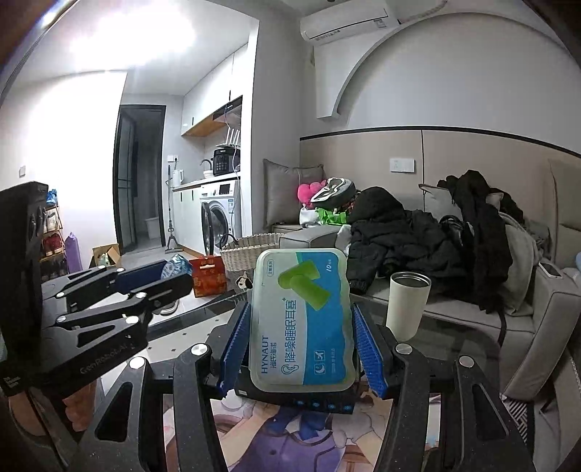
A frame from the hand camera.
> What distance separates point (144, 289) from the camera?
0.12 m
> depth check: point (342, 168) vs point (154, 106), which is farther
Point (154, 106)
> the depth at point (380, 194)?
1.08 m
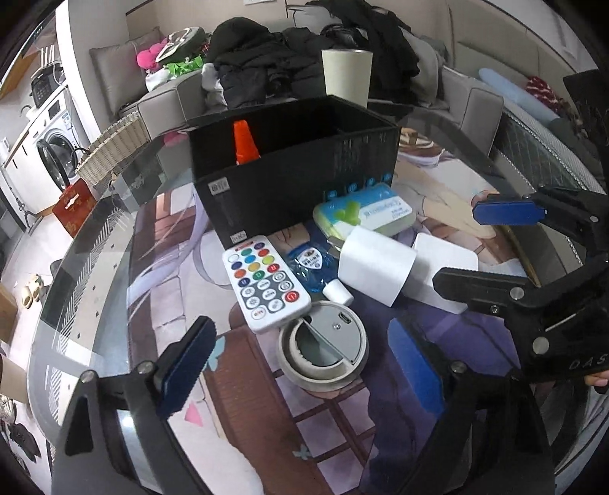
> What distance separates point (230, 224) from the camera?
0.16 m
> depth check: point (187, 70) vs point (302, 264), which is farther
Point (187, 70)
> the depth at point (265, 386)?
0.12 m
